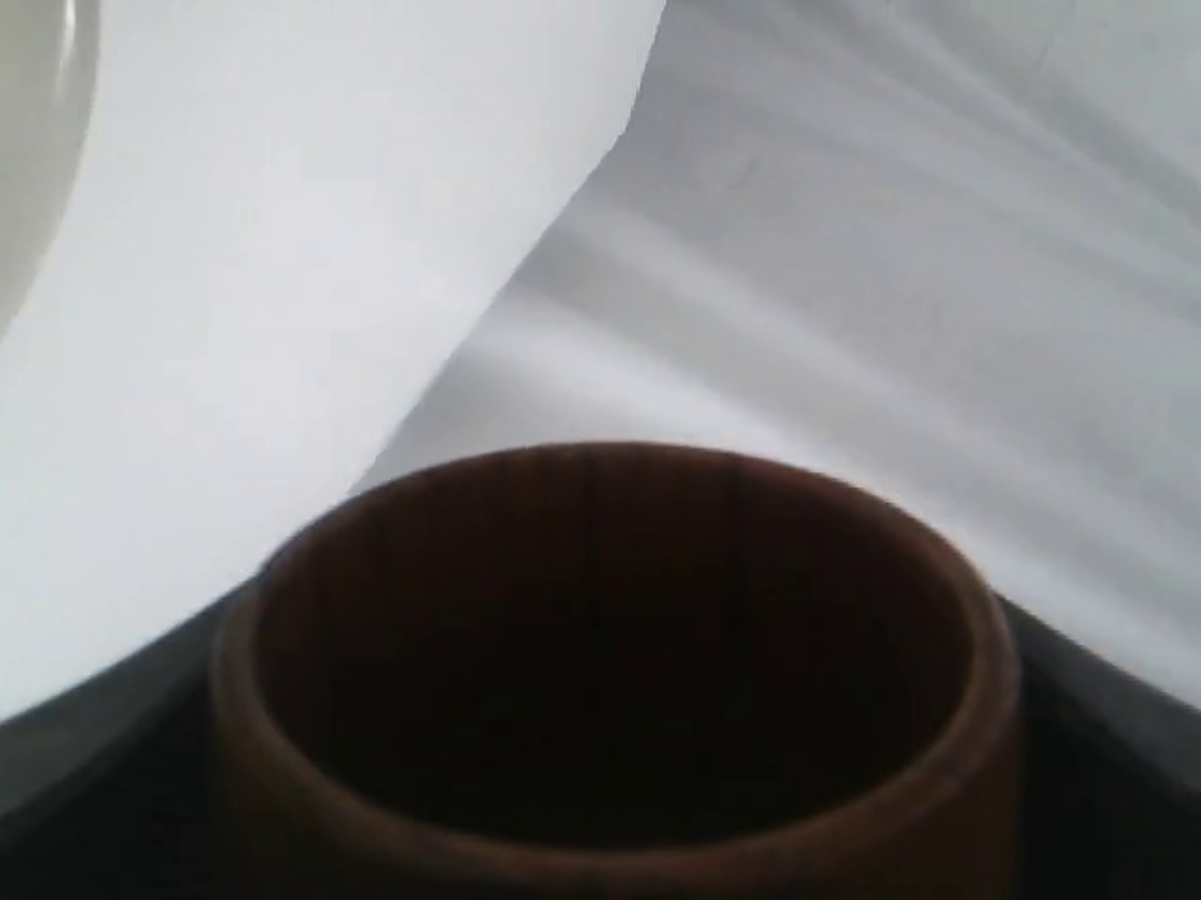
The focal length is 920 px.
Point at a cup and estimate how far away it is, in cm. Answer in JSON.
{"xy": [608, 659], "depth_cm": 12.5}
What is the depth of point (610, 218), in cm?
83.0
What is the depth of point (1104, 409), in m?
0.87
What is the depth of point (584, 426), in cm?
70.7
